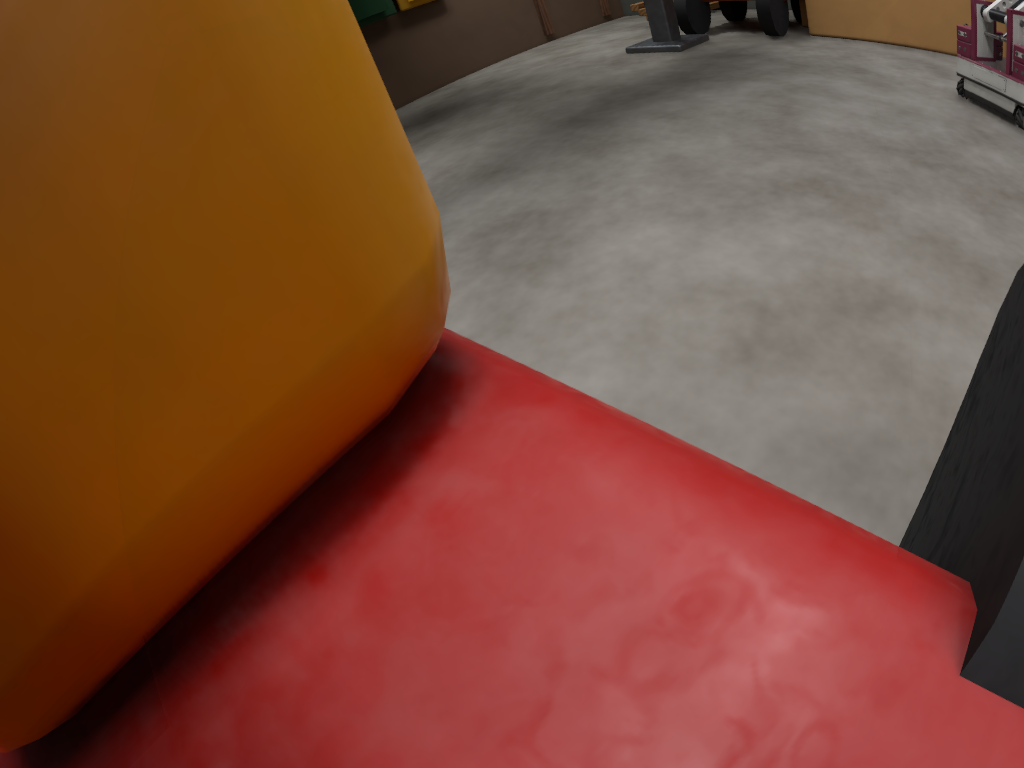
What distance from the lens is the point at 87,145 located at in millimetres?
131

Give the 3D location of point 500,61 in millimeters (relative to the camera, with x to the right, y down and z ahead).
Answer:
(-126, -3521, 4774)

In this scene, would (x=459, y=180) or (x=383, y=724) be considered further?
(x=459, y=180)

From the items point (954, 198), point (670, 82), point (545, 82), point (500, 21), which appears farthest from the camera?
point (500, 21)

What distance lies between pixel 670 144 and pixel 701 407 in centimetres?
136.0

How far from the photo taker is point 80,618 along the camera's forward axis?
18.1cm

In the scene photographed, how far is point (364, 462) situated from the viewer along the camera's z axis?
0.325 metres

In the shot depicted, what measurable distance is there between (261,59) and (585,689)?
0.305 metres

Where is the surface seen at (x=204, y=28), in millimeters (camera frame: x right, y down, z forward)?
(-125, -144, 143)

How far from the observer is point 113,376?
0.557 ft

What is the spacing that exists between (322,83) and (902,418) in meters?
0.960

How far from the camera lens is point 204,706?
0.720 ft

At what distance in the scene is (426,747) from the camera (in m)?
0.185

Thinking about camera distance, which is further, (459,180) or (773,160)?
(459,180)

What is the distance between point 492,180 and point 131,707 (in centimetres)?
207.6

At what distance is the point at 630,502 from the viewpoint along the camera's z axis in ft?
0.810

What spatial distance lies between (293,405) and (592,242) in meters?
1.279

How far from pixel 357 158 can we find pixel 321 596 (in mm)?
238

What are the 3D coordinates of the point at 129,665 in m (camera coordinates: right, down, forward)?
(-0.273, 0.201, 0.250)

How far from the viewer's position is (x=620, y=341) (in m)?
1.078

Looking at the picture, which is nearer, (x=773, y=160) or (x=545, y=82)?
(x=773, y=160)

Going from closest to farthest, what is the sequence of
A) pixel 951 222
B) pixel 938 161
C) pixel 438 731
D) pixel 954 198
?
1. pixel 438 731
2. pixel 951 222
3. pixel 954 198
4. pixel 938 161

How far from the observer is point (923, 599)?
0.534 ft
